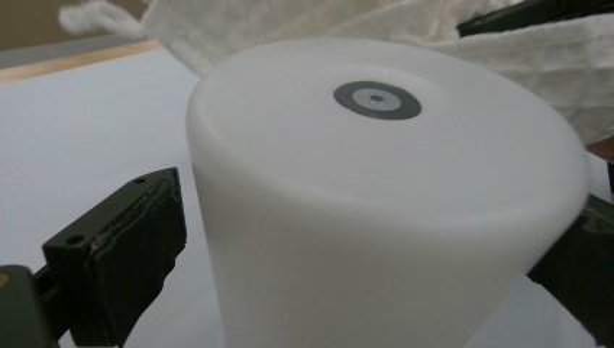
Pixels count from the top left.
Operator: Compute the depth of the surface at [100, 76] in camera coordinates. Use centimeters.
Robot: 33 centimeters from the camera.
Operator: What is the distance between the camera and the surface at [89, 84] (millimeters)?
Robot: It's roughly 316 millimeters from the lens.
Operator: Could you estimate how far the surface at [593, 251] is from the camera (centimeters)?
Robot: 6 centimeters, roughly.
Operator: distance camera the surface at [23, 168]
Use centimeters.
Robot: 21 centimeters from the camera.
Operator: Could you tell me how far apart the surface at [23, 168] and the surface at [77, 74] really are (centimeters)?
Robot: 16 centimeters
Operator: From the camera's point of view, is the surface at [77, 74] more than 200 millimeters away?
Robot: Yes
